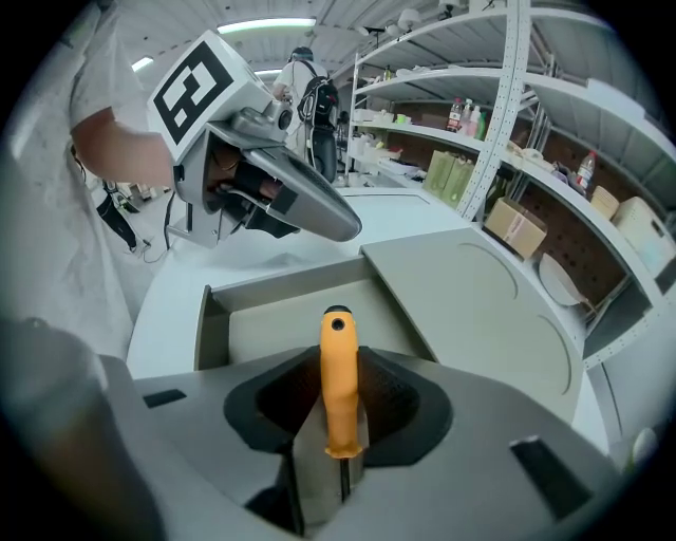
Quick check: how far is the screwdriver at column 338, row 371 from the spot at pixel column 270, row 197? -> Approx. 0.131 m
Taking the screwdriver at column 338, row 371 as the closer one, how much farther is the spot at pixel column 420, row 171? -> Approx. 1.078 m
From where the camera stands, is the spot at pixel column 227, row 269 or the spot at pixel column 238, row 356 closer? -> The spot at pixel column 238, row 356
